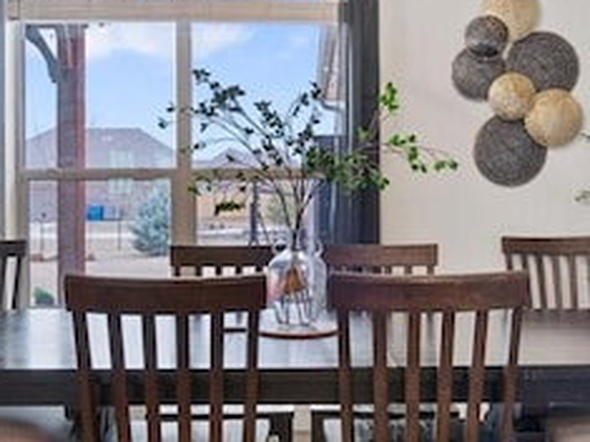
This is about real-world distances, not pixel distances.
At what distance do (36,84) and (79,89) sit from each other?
227 mm

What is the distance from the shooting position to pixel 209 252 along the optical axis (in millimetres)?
2999

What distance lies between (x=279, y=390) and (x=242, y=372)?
0.35 feet

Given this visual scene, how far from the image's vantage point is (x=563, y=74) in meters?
4.02

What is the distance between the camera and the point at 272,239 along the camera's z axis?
4087 millimetres

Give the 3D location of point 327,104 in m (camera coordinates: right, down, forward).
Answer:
(0.17, -0.58, 4.01)

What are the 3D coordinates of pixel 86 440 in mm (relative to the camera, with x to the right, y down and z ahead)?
(-495, 524, 1897)

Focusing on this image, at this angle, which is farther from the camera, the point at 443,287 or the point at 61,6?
the point at 61,6

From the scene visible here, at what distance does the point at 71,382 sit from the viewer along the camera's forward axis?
1.91 metres

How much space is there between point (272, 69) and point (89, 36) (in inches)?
38.0

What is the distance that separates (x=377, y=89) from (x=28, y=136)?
5.96ft

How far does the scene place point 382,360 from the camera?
1.84 m

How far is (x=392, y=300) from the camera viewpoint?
1.74 meters

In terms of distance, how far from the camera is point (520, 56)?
4.02 metres

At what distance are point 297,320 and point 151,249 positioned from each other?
183 centimetres

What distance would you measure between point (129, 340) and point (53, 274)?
2.01 m

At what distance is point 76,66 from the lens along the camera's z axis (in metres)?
4.17

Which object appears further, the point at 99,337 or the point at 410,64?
the point at 410,64

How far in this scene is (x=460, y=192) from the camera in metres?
4.02

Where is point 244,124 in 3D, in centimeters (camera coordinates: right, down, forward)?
(-25, -48, 399)

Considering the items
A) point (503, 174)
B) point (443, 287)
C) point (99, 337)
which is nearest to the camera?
point (443, 287)

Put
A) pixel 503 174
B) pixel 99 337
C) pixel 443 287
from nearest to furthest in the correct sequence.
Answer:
pixel 443 287
pixel 99 337
pixel 503 174
